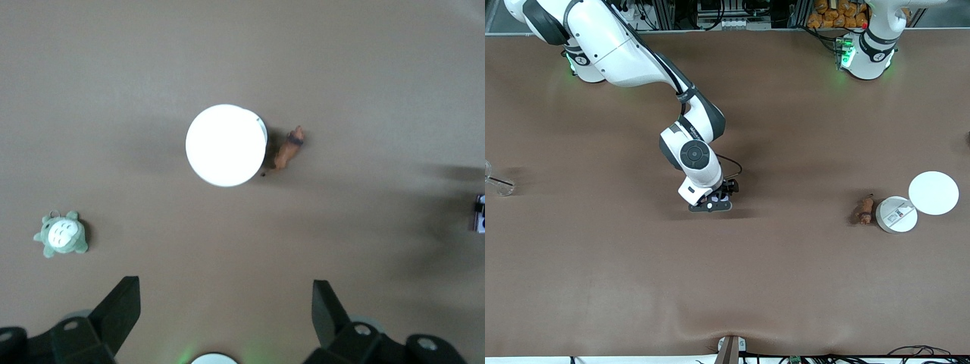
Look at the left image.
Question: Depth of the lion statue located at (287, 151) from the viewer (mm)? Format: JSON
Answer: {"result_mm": 586}

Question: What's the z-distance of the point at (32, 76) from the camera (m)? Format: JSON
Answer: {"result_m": 0.627}

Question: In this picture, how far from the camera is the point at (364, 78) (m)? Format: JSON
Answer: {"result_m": 0.611}

